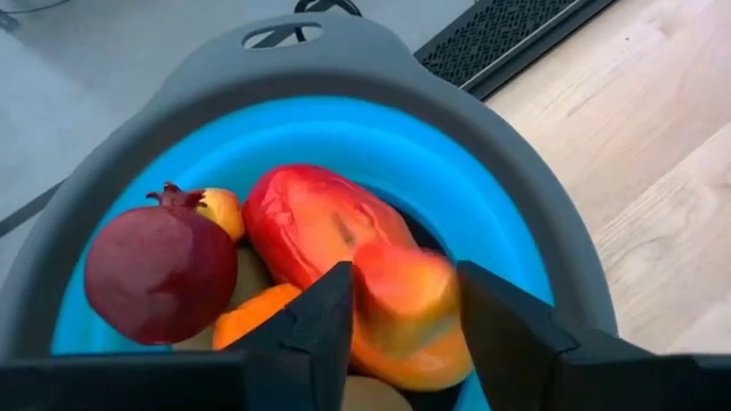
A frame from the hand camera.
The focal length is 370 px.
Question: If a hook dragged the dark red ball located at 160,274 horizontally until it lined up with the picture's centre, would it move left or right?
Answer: right

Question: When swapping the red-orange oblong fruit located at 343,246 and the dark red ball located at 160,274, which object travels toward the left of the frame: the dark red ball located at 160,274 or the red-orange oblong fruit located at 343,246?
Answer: the red-orange oblong fruit

